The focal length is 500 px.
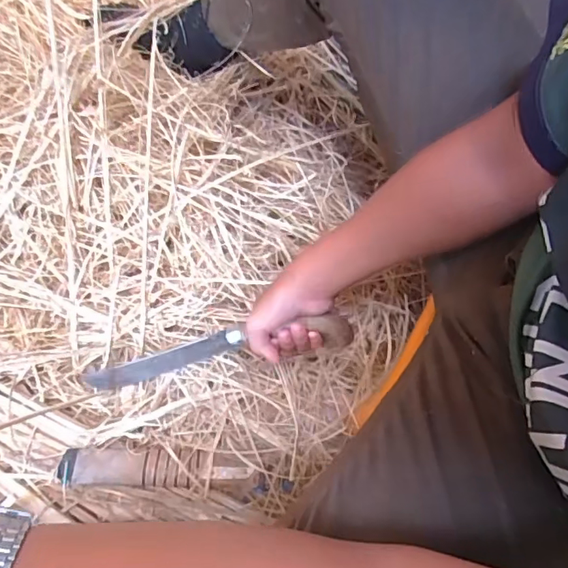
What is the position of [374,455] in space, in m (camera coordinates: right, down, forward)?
(0.062, 0.118, 0.343)

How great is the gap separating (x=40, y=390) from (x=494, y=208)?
24.46 inches

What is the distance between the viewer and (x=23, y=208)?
676 millimetres

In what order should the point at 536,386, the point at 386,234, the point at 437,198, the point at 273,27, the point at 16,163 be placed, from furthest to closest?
the point at 16,163
the point at 273,27
the point at 386,234
the point at 437,198
the point at 536,386

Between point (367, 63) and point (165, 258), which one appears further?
point (165, 258)

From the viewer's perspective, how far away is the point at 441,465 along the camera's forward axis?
1.081 ft

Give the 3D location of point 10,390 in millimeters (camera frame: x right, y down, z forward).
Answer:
(-379, 147, 692)

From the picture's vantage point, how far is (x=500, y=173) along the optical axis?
35.2cm

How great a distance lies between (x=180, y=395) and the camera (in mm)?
674

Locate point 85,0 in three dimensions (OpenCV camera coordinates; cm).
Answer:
(-32.0, -45.6, 80.3)

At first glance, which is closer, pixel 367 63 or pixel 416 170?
pixel 416 170

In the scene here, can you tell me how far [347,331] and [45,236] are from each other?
0.432 meters

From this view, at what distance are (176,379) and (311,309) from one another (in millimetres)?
241

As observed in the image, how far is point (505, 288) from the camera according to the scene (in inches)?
14.33

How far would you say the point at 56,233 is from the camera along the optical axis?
0.680 meters

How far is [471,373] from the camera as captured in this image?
0.381m

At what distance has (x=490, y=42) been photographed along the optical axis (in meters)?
0.430

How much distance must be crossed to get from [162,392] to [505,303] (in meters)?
0.473

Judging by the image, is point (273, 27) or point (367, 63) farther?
point (273, 27)

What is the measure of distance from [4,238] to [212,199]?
312 mm

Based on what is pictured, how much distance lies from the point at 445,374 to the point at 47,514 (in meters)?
0.555

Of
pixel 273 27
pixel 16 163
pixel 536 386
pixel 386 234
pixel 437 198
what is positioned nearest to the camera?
pixel 536 386

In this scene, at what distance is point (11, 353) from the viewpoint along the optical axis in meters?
0.697
